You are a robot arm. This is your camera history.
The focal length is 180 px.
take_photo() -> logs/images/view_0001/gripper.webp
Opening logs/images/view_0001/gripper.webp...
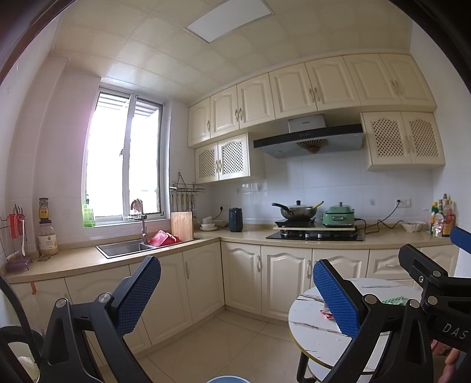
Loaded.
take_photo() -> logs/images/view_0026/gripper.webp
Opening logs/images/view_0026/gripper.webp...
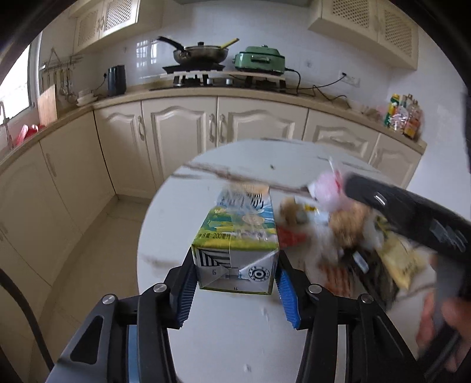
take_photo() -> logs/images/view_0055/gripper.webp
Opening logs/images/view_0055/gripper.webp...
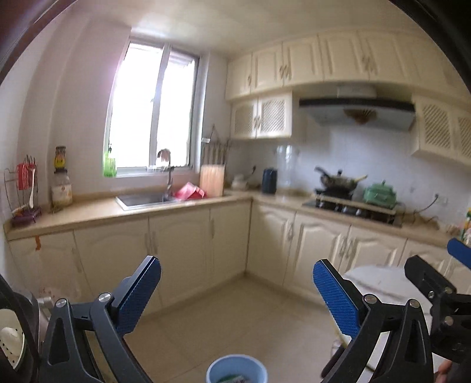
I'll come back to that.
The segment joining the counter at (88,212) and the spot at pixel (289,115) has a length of 1.79 m.
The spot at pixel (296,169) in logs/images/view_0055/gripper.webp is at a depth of 1.93 m.
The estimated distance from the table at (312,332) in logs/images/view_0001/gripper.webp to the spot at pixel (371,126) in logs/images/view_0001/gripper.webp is 1.57 m.
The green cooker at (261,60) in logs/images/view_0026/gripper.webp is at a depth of 0.70 m.
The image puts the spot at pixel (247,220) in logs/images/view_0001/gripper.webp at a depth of 2.32 m.
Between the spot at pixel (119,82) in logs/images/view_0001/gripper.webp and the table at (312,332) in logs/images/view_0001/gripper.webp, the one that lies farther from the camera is the spot at pixel (119,82) in logs/images/view_0001/gripper.webp.
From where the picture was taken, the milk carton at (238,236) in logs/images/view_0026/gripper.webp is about 0.11 m away.
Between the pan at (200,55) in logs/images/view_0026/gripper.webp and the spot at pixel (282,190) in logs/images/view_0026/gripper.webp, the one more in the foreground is the spot at pixel (282,190) in logs/images/view_0026/gripper.webp.
